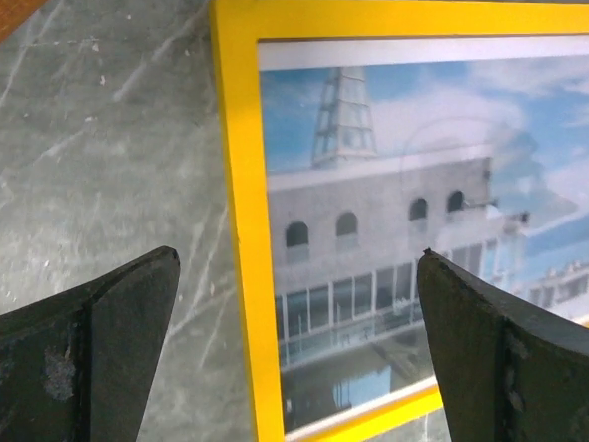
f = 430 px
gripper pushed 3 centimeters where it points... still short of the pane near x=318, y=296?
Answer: yes
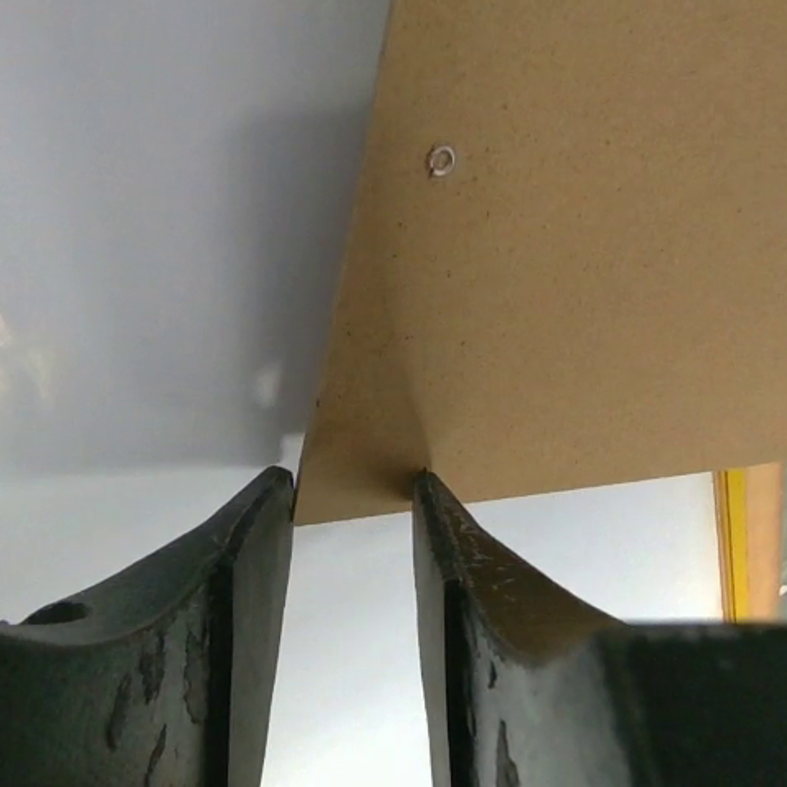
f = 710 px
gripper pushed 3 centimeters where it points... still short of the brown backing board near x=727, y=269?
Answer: yes
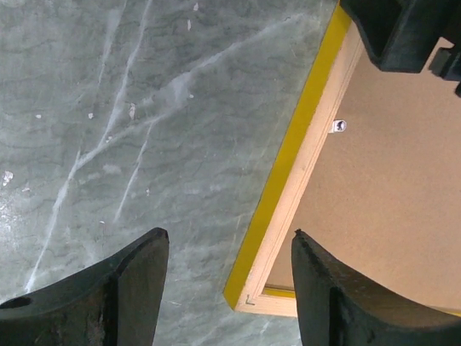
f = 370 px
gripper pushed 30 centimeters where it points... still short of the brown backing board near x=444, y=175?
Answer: no
